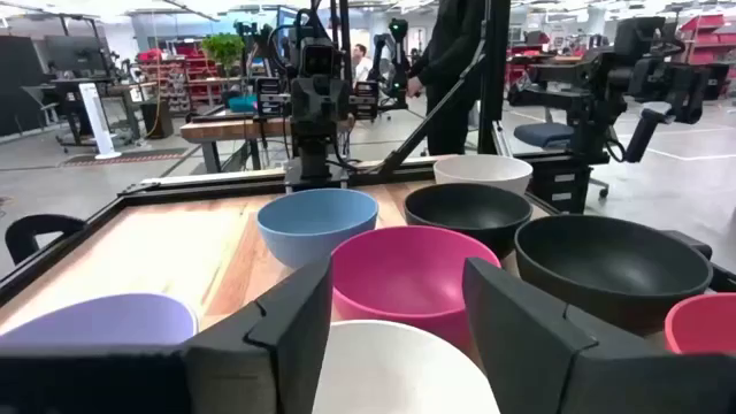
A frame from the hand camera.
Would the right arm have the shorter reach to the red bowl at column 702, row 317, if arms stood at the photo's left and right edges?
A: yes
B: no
A: yes
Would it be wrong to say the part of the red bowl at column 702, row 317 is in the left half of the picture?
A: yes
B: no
A: yes
